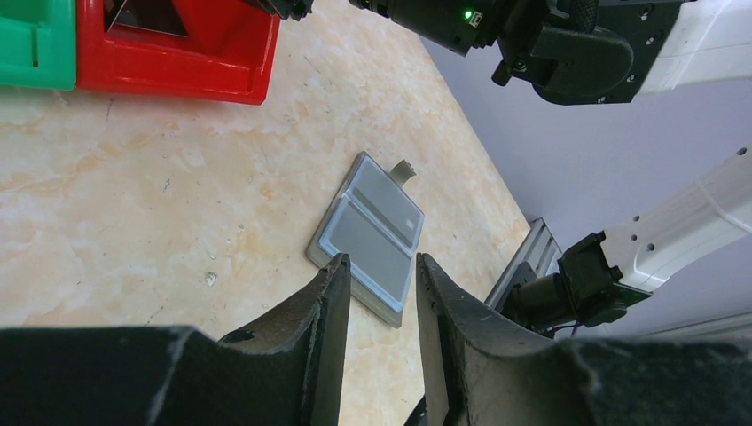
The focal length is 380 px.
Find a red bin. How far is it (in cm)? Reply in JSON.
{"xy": [210, 64], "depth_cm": 24.8}
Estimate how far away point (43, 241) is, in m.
0.180
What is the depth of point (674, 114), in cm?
61.2
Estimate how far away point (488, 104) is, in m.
0.754
